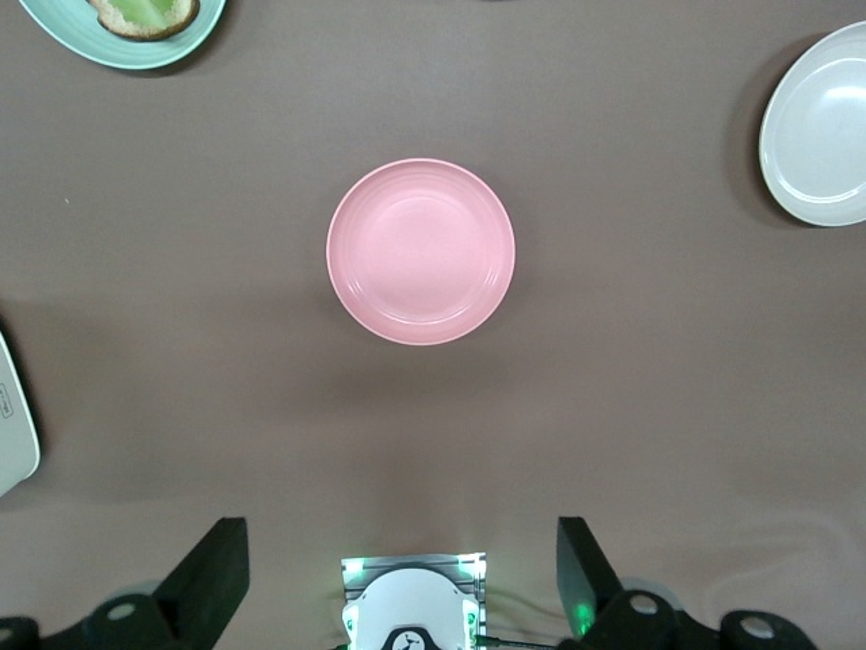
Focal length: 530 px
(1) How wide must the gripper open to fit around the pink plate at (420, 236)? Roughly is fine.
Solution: approximately 20 centimeters
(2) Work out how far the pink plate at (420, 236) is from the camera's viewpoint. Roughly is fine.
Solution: approximately 57 centimeters
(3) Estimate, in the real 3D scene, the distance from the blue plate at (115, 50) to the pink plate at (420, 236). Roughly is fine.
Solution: approximately 34 centimeters
